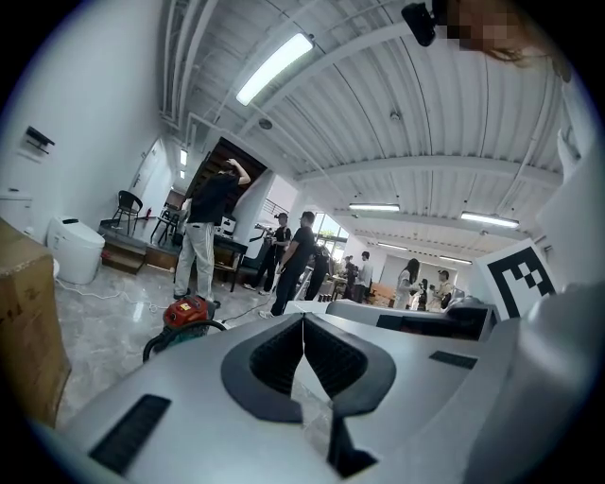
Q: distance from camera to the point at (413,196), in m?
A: 2.436 m.
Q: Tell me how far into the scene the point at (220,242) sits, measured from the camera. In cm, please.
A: 200.7 cm.
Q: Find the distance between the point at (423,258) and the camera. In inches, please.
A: 168.3 in.
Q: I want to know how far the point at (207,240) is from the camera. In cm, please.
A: 142.7 cm.
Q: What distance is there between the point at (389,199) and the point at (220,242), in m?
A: 3.556 m.
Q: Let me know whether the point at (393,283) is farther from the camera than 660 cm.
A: No.
